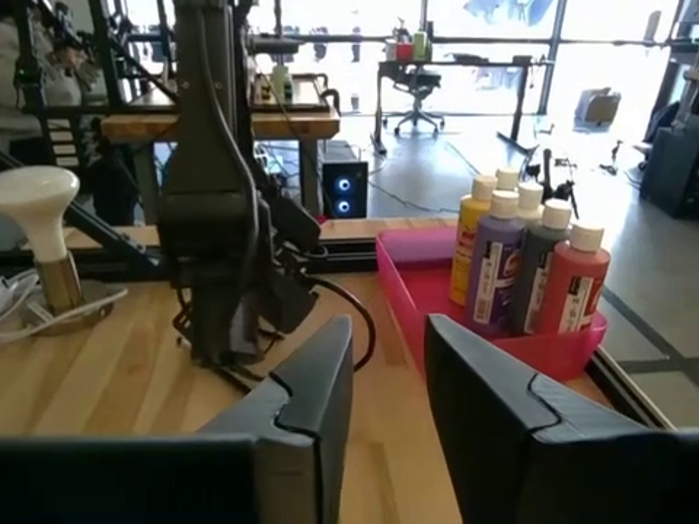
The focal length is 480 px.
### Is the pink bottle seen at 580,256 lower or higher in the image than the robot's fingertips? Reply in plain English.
The pink bottle seen at 580,256 is higher in the image.

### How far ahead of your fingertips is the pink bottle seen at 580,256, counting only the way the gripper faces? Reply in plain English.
12.1 inches from the fingertips.

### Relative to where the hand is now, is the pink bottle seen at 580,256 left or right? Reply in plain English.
I'd say right.

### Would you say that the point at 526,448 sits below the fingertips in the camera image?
Yes.

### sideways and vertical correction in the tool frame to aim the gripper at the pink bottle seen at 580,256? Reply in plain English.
Move 7.7 inches right and 3.7 inches down.

